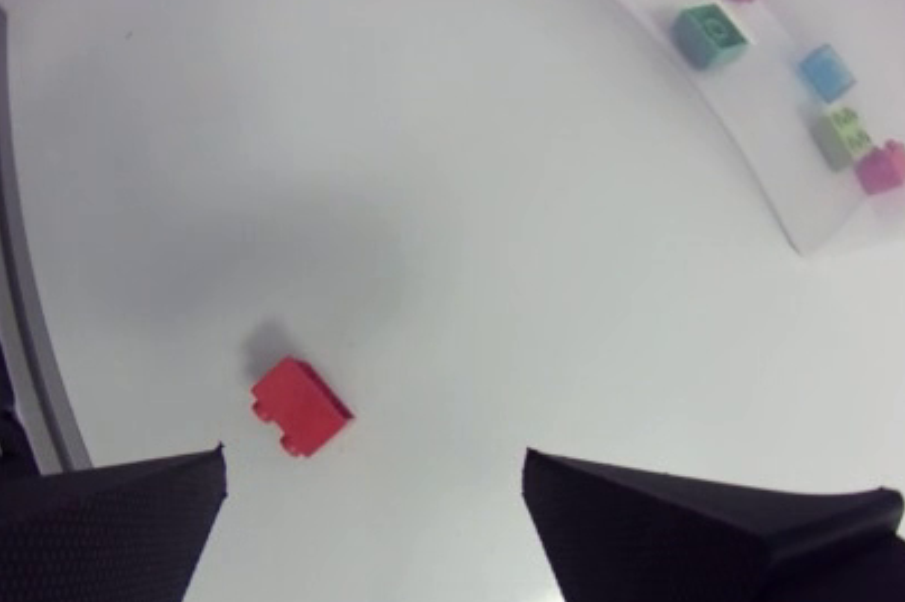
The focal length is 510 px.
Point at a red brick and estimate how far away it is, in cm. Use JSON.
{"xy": [299, 406], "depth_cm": 17.3}
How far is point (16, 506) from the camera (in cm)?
4.8
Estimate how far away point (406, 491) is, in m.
0.197
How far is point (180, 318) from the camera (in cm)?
21.2
